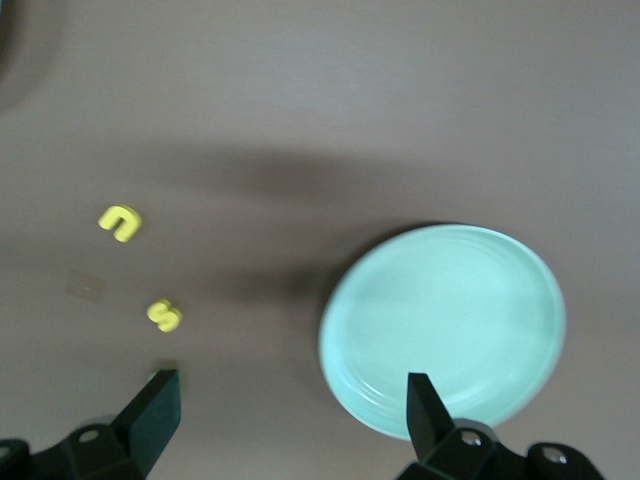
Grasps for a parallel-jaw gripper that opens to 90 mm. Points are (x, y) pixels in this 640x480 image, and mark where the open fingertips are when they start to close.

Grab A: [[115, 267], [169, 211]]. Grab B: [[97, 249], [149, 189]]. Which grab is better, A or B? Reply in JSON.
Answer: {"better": "B", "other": "slips"}

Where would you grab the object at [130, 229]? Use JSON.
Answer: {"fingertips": [[99, 201], [147, 240]]}

